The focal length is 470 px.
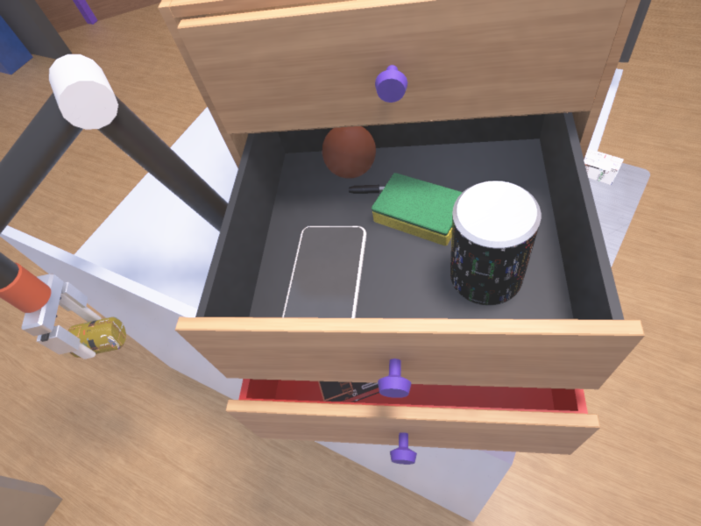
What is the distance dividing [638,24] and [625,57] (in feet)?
0.252

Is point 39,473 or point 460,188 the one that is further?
point 39,473

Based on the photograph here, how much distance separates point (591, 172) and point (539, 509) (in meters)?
0.877

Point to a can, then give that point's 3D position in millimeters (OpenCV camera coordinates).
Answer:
(492, 241), at (118, -18, 391)

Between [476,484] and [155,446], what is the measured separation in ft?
3.630

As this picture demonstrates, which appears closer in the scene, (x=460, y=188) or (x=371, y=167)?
(x=460, y=188)

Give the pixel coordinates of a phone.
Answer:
(326, 273)

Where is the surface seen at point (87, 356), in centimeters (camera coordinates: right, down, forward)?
(-46.1, 16.4, 82.6)

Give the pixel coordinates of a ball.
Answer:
(349, 151)

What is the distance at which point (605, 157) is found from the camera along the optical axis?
3.352 ft

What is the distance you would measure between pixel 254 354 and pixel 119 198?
203.2 centimetres

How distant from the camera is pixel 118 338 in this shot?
85.0cm

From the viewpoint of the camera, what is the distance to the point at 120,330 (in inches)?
33.94

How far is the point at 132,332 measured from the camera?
132.2 cm

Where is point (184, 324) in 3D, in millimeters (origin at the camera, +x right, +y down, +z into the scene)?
(-137, 51, 387)

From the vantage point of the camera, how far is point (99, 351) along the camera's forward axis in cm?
84.2

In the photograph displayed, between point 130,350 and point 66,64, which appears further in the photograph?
point 130,350

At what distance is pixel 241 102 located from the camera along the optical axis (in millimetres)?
456

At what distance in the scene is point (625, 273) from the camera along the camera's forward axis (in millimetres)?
1574

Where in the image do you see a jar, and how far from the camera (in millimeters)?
[99, 335], 826 millimeters

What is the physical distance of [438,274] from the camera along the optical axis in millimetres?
508
